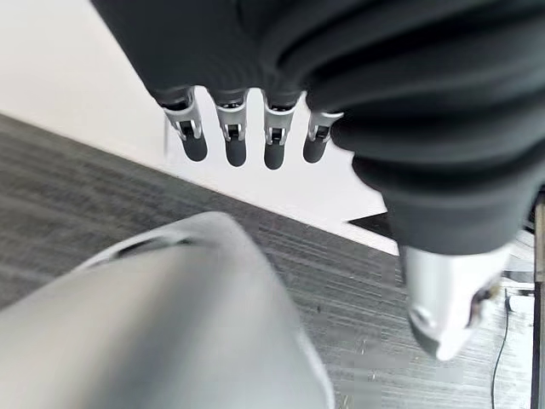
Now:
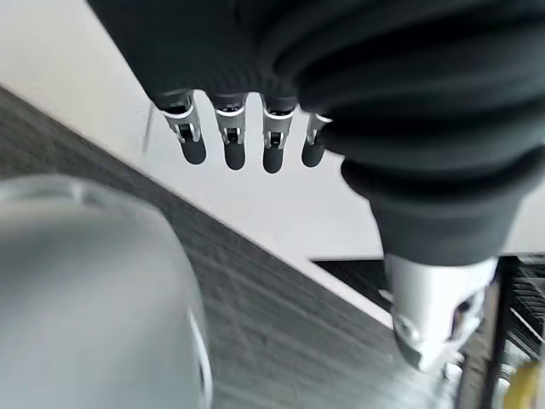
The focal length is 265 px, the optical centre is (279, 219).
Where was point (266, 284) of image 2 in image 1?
[309, 255]
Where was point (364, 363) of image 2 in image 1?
hidden
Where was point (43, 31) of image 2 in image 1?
[45, 55]
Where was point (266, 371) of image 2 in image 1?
[326, 335]
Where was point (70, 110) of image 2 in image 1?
[89, 129]
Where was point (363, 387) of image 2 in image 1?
hidden
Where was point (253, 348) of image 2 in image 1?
[309, 317]
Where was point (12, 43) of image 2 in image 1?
[19, 75]
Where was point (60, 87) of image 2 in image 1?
[74, 108]
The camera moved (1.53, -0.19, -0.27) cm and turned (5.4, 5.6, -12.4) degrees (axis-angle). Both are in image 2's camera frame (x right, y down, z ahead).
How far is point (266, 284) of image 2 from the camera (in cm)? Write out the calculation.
Same point in image 1: (309, 255)
Lens distortion: small
Without the rotation = (309, 255) rotated by (-5.4, -5.6, 12.4) degrees = (272, 283)
Parallax in x = 272 − 266 = 6 px, too small to triangulate
Depth by eye ≈ 68.7 cm
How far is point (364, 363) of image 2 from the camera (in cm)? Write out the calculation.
Same point in image 1: hidden, so can't triangulate
Depth by eye ≈ 80.9 cm
